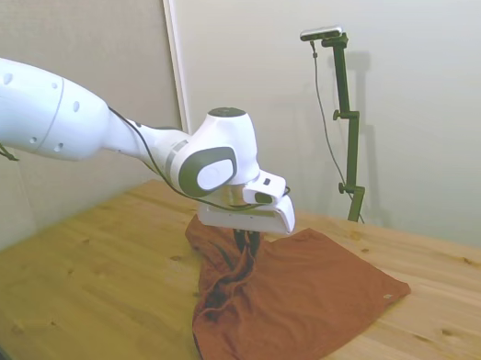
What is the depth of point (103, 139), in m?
0.511
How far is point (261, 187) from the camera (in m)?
0.678
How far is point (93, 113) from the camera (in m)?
0.484
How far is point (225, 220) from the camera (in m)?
0.753
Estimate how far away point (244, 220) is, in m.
0.733
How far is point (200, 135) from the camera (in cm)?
63.1
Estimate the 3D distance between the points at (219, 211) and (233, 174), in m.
0.147
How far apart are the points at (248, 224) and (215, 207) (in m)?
0.075
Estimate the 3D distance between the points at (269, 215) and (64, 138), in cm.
41.0
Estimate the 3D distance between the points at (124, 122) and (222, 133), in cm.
16.8
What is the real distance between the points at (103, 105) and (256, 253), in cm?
45.8
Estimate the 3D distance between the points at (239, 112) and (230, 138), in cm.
5.1
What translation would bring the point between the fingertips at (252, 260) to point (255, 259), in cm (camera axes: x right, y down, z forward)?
0.3, -0.8, -1.9
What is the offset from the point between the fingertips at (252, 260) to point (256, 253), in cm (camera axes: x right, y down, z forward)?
0.4, -2.2, -2.7
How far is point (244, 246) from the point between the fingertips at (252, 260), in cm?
4.7
